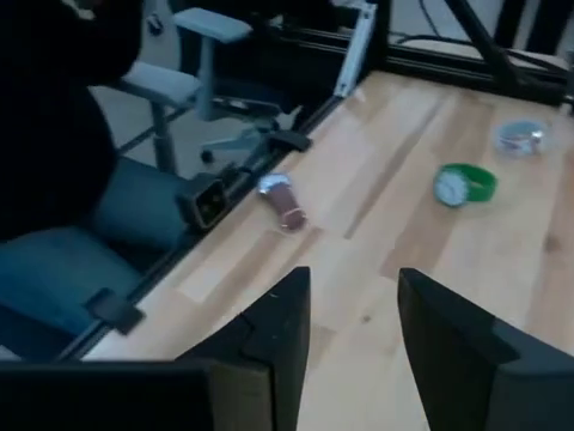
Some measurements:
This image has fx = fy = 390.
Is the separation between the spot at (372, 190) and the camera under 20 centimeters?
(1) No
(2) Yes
(1) No
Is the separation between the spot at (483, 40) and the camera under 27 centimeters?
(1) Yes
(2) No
(2) No
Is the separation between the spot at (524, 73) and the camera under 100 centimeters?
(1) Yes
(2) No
(1) Yes
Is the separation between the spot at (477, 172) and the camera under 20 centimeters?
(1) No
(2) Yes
(1) No
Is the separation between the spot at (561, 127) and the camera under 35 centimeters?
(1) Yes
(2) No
(2) No
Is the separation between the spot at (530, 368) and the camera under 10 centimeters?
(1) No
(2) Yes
(2) Yes
